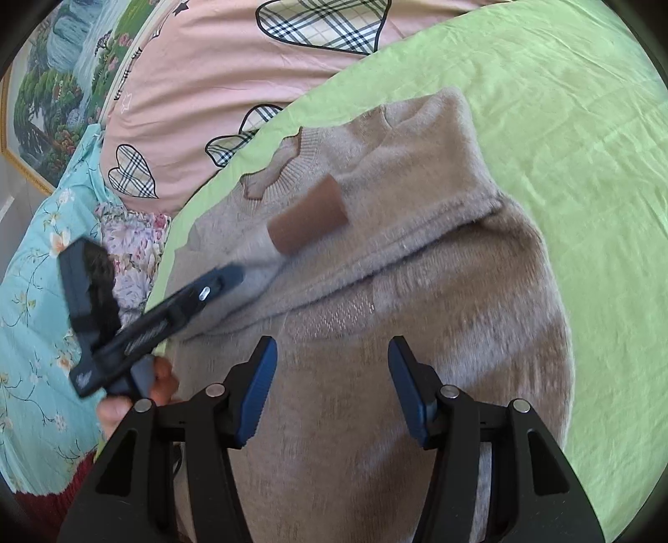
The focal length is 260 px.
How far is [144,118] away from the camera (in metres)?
0.357

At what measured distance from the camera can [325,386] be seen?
6.42 inches

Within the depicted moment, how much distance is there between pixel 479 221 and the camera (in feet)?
0.403

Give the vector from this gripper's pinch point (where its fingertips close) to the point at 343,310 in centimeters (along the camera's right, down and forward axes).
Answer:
(0.8, -1.1, 5.0)

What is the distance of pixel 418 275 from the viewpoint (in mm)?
147

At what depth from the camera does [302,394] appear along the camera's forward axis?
0.560 ft

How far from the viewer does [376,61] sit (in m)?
0.287

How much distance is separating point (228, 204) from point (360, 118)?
0.785 ft

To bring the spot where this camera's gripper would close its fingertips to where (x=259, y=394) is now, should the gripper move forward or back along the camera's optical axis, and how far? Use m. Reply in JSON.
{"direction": "back", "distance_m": 0.043}

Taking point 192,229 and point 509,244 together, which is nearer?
point 509,244

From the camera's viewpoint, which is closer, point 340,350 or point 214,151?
point 340,350

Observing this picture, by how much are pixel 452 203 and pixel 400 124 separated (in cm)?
13.2

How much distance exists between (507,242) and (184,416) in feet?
0.522

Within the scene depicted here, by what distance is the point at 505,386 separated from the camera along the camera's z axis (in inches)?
3.18

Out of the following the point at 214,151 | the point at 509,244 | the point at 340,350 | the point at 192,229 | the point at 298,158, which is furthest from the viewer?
the point at 214,151

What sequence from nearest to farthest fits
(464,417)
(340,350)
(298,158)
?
(464,417), (340,350), (298,158)

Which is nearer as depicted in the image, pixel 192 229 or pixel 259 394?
pixel 259 394

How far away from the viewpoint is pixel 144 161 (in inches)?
17.75

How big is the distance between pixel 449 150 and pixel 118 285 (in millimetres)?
746

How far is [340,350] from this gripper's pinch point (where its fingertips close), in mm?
43

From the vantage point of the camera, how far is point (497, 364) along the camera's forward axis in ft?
0.290

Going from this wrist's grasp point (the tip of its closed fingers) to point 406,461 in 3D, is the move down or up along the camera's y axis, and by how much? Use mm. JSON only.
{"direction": "down", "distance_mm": 63}

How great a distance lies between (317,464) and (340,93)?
0.436 m

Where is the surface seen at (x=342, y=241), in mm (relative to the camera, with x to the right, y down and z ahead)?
(9, -25, 193)

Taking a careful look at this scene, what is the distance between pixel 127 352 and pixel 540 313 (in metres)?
0.226

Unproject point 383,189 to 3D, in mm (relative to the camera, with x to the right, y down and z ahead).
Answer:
(43, -69, 199)

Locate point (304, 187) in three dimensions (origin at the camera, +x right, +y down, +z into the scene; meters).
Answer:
(-0.029, -0.098, 0.277)
